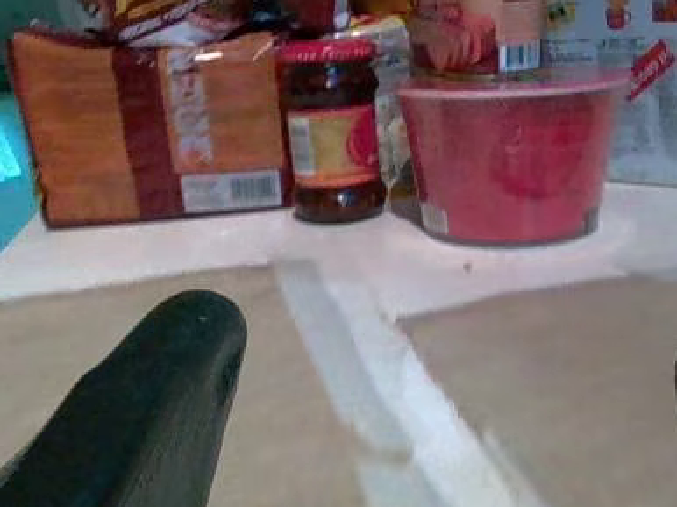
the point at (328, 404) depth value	0.24m
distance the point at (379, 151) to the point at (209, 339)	0.37m
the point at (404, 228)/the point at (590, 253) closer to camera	the point at (590, 253)
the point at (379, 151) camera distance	0.46m
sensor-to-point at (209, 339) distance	0.09m
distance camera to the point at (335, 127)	0.43m
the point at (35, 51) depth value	0.45m
